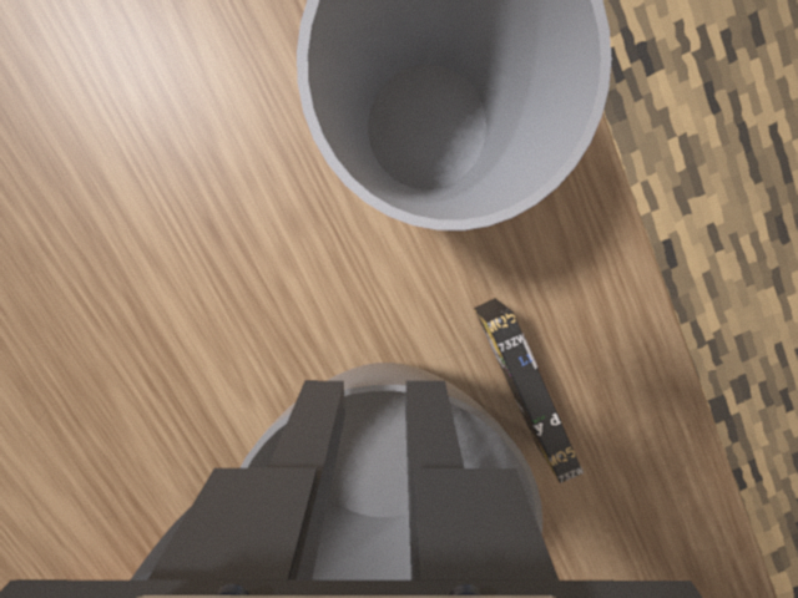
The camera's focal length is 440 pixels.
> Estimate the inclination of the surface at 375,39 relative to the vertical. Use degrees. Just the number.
9
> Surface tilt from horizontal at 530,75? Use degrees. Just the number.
81
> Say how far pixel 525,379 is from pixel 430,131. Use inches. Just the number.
5
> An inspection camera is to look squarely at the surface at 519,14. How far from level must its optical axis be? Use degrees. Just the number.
9
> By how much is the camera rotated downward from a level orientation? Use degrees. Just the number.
79
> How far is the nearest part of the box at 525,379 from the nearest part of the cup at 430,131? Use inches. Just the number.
2
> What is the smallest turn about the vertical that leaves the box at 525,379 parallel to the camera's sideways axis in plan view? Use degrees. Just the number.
64
